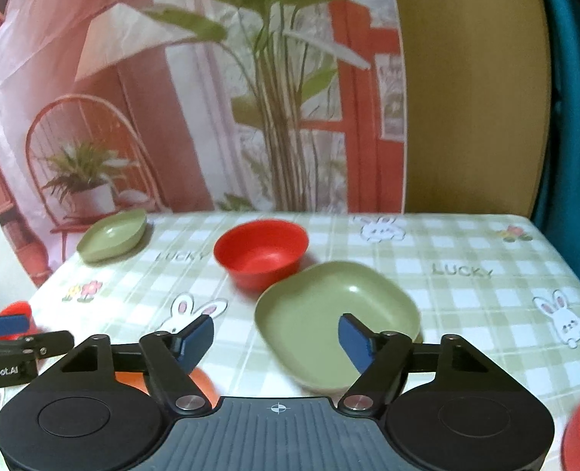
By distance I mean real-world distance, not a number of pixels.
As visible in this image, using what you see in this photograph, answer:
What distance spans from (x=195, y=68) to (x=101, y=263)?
14.89 inches

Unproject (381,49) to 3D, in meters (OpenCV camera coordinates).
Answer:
(0.146, -0.293, 0.362)

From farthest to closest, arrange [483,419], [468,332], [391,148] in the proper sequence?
[391,148] → [468,332] → [483,419]

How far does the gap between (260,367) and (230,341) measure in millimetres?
47

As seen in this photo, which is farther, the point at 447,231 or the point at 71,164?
the point at 71,164

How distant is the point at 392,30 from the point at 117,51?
0.47 meters

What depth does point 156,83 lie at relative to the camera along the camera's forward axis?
0.42 meters

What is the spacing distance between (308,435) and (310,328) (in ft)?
0.79

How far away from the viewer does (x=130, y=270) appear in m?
0.40

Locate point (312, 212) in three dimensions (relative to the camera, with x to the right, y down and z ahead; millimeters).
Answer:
(44, -45, 560)

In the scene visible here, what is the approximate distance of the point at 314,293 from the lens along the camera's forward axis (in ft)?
1.04

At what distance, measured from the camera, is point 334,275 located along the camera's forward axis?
325 mm

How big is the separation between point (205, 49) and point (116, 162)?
32.1 centimetres

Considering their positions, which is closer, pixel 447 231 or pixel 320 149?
pixel 447 231

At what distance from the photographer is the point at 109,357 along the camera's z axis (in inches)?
2.55

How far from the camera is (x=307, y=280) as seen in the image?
32.1 centimetres

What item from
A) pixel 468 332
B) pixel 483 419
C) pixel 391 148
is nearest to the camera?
pixel 483 419

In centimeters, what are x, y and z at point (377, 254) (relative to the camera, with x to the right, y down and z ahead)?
(12.1, 2.5, 38.3)

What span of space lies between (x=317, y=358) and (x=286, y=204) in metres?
0.36

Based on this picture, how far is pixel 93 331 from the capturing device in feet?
0.96

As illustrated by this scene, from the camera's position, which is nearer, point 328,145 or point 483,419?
point 483,419

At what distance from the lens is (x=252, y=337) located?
0.917ft

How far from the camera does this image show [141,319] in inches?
12.24
